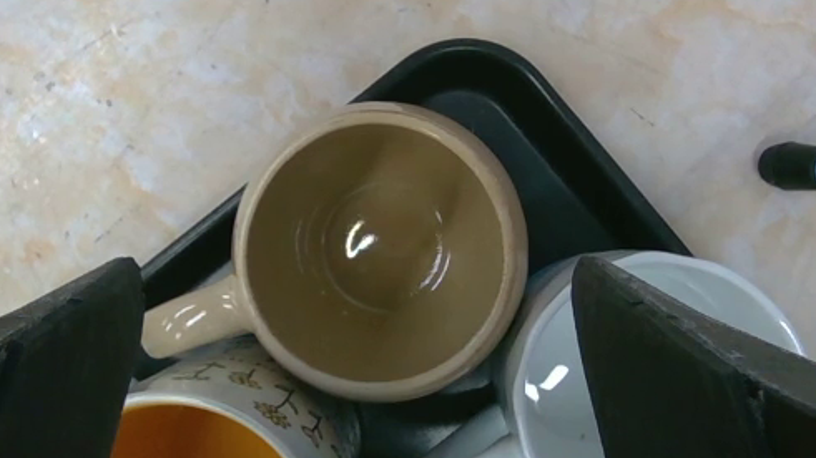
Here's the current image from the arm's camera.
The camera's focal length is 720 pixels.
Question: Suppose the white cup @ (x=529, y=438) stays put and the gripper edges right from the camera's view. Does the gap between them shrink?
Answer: yes

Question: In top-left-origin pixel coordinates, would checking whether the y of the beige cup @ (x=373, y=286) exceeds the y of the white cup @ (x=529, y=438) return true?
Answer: no

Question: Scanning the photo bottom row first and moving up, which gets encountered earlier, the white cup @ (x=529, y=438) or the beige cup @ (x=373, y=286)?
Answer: the white cup

